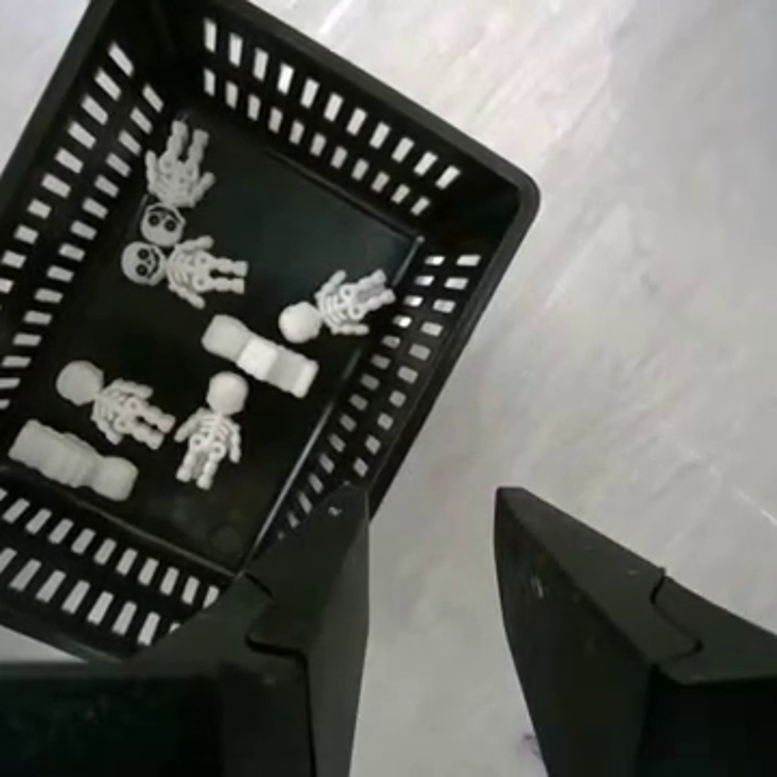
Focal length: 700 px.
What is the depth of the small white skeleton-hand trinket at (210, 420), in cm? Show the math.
Physical size ≈ 3.4 cm
Edge pixels: (203, 489), (215, 377)
Apparent size = √((215 − 203)² + (489 − 377)²) = 113 px
Distance from the camera = focal length × physical size ÷ apparent size = 700 × 3.4 ÷ 113 = 21.1 cm
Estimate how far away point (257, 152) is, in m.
0.208
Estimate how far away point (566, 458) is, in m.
0.241
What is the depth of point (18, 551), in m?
0.185
